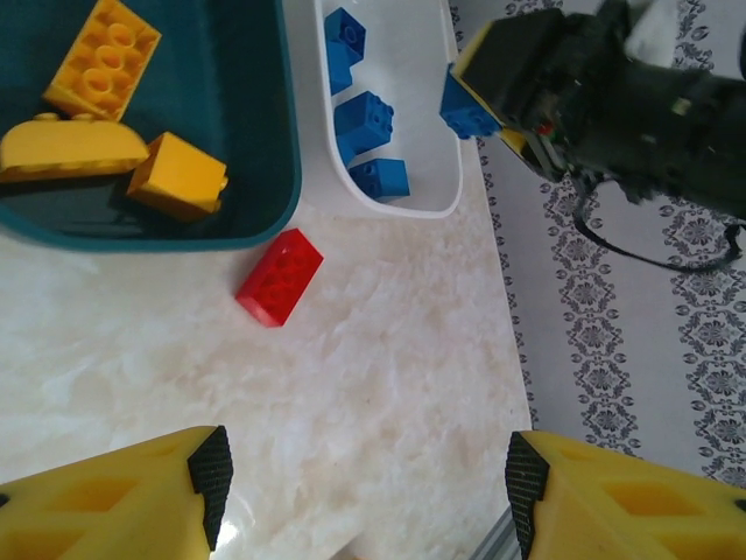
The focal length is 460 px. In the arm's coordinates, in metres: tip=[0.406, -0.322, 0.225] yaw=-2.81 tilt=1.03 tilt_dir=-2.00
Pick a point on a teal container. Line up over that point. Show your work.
Teal container: pixel (234, 95)
Going straight down, the gripper lands at: (60, 408)
Gap right in the image ≈ 0.070 m
Gap up in the image ≈ 0.199 m
Image right, in the arm's axes = (cos(yaw), sin(yaw)) = (cos(-2.81), sin(-2.81)) = (-0.946, -0.326)
Image up, in the arm's axes = (-sin(yaw), cos(yaw)) = (0.326, -0.946)
Move = gap right × image right + gap up × image up = 0.070 × (-0.946, -0.326) + 0.199 × (0.326, -0.946) = (-0.001, -0.211) m
New position = tip + move = (0.406, -0.322) + (-0.001, -0.211) = (0.405, -0.533) m
Length of the move = √((-0.001)² + (-0.211)²) = 0.211 m
Already lined up (within 0.02 m)? 0.211 ≥ 0.02, so no
